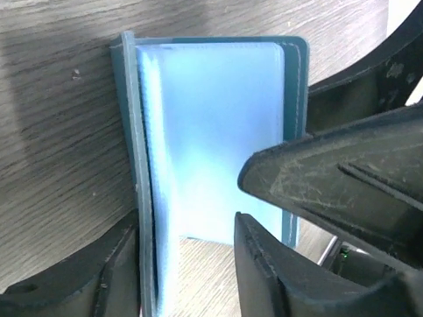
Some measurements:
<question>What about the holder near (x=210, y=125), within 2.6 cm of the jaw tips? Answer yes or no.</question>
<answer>no</answer>
